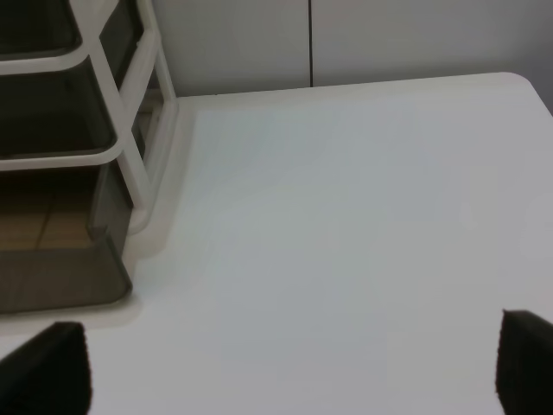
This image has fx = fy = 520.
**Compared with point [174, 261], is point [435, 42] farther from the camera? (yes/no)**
Yes.

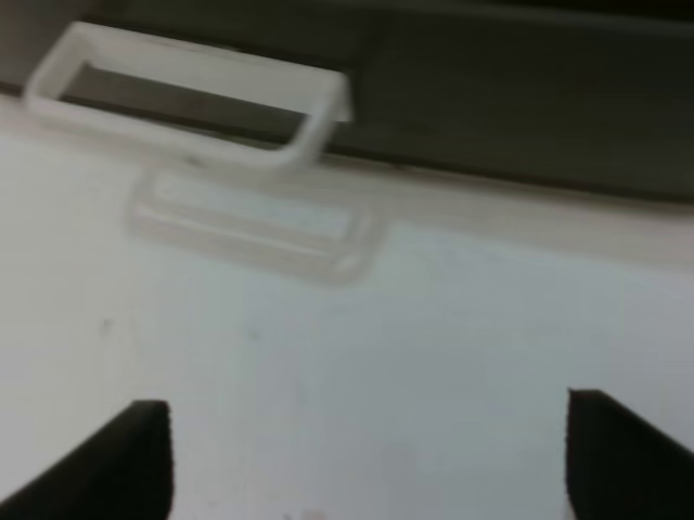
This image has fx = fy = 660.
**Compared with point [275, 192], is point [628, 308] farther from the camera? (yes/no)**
No.

